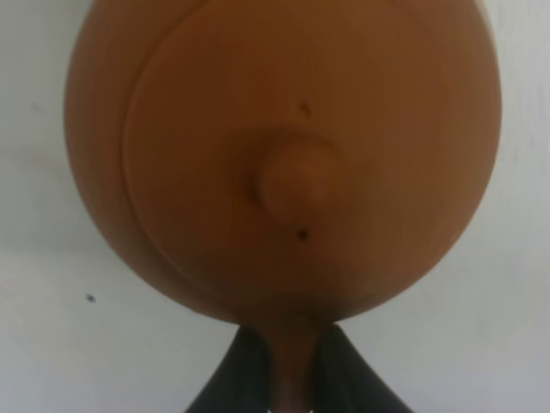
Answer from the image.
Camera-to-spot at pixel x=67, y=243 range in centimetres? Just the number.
17.9
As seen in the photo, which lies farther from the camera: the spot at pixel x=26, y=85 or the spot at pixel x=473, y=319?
spot at pixel x=473, y=319
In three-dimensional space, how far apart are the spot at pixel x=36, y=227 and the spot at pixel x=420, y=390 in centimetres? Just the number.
16.7
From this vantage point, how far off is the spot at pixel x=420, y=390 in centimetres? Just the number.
22.7
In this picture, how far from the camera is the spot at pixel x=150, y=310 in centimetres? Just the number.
19.3
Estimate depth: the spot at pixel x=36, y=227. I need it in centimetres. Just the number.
17.5
